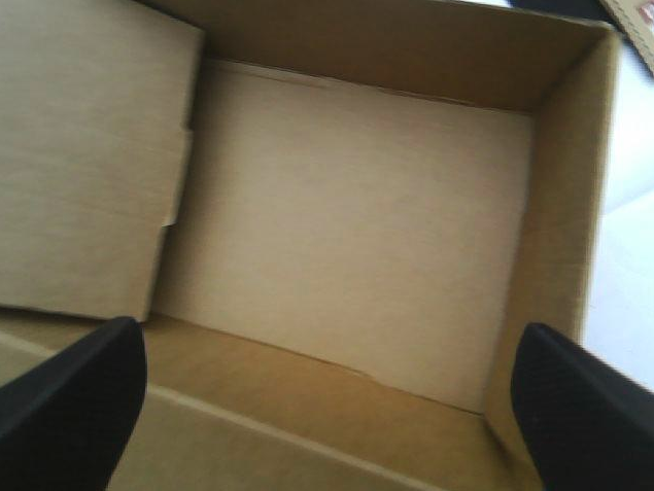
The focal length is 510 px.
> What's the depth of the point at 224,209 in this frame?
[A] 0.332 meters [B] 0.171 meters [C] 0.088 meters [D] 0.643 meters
A
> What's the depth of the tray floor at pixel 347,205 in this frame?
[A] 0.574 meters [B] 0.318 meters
B
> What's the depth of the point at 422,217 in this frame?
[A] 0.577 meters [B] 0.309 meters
B
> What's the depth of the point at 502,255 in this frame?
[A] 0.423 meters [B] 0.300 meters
B
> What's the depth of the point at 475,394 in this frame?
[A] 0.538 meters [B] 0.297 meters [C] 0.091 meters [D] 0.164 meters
B
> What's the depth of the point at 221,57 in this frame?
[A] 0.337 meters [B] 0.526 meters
A
